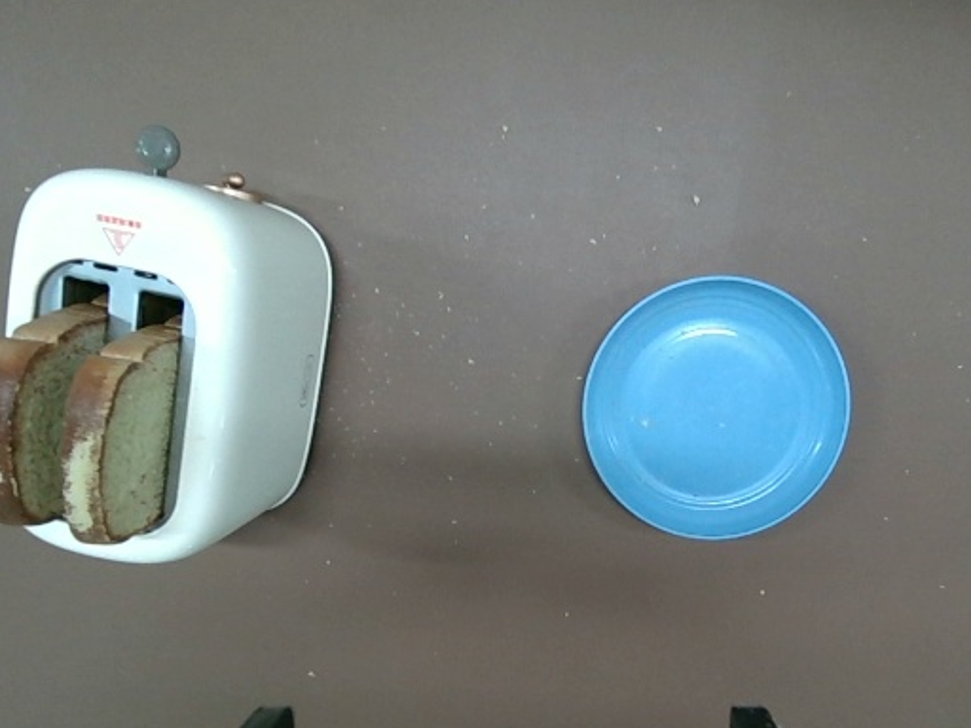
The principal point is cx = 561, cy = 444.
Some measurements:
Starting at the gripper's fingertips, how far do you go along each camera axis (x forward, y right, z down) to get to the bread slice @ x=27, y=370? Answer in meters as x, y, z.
0.180, -0.242, -0.097
